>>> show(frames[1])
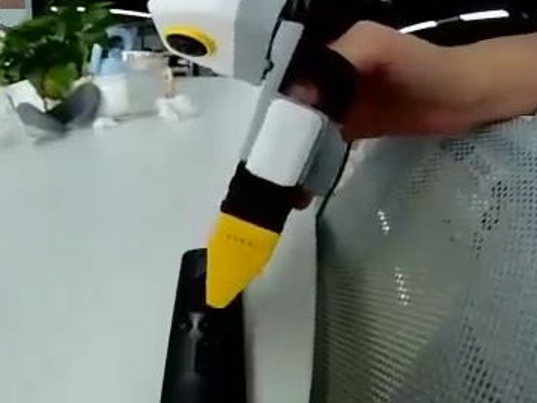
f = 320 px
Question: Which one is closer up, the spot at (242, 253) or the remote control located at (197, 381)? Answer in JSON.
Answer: {"value": "remote control located at (197, 381)"}

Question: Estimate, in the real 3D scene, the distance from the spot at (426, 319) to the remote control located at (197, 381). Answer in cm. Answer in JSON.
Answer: {"value_cm": 11.0}

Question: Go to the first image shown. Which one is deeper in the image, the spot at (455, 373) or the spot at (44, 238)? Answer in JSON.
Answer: {"value": "spot at (44, 238)"}

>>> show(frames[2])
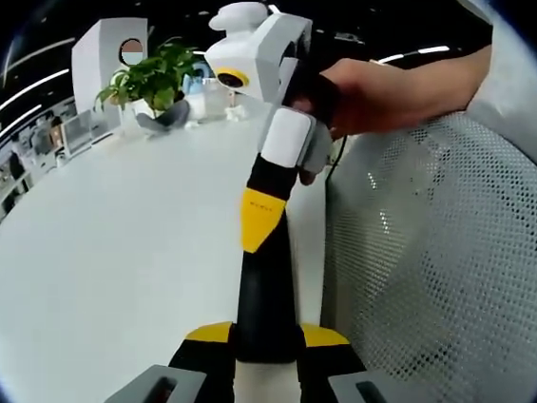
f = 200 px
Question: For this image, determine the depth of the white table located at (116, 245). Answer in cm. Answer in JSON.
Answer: {"value_cm": 16.9}

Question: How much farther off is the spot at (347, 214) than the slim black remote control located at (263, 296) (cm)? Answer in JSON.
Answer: {"value_cm": 7.7}

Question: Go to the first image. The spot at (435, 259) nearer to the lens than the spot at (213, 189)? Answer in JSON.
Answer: {"value": true}

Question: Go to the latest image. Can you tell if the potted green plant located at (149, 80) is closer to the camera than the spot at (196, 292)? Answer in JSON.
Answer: {"value": false}

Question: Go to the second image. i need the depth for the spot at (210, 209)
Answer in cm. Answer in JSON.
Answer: {"value_cm": 21.7}

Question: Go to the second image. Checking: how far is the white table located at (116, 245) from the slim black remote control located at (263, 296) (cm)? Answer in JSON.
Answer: {"value_cm": 17.0}

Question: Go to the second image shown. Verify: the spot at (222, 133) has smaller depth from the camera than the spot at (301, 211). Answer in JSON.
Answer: {"value": false}

